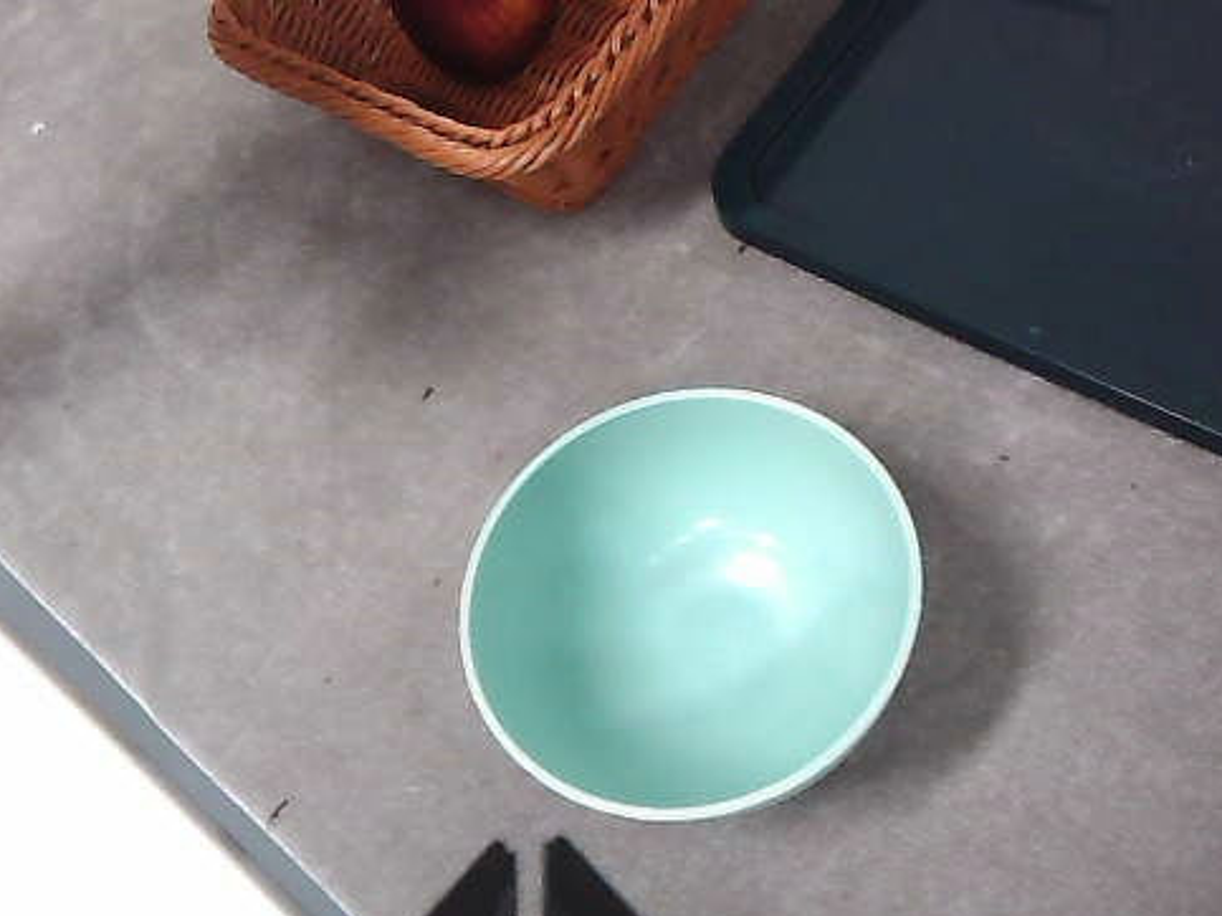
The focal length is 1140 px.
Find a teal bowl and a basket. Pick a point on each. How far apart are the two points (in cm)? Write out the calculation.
Teal bowl: at (691, 600), depth: about 35.0 cm
Basket: at (550, 132), depth: about 36.2 cm
Difference across the image: about 15.4 cm
Depth difference = 36.2 - 35.0 = 1.2 cm
Distance = sqrt(difference across the image^2 + depth difference^2) = sqrt(15.4^2 + 1.2^2) = 15.4 cm
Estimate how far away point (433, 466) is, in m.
0.405
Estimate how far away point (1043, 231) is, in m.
0.353
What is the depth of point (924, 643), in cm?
32.4
